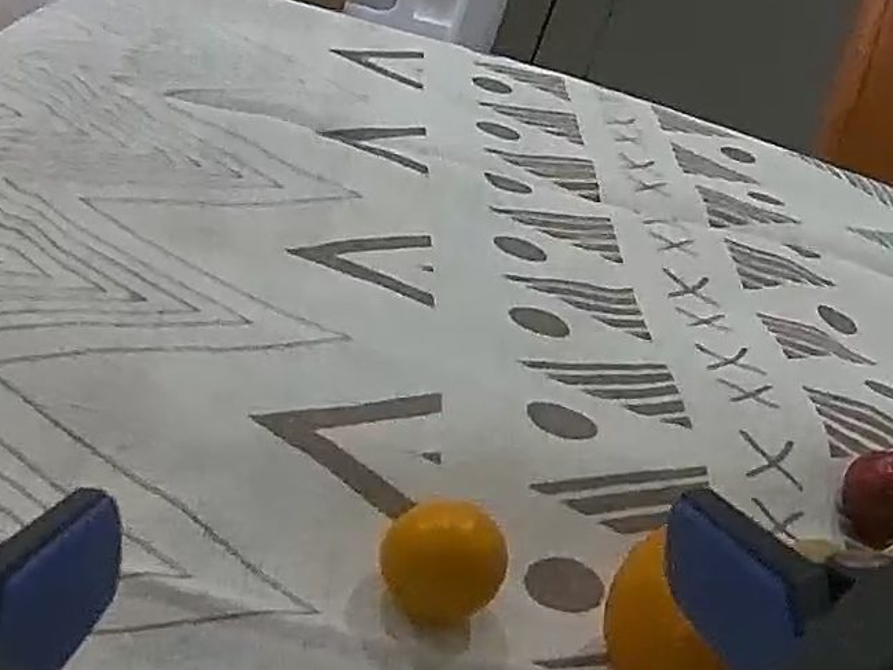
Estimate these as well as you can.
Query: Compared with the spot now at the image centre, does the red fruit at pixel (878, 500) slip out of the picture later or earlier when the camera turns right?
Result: Later.
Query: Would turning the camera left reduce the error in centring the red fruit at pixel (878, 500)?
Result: No.
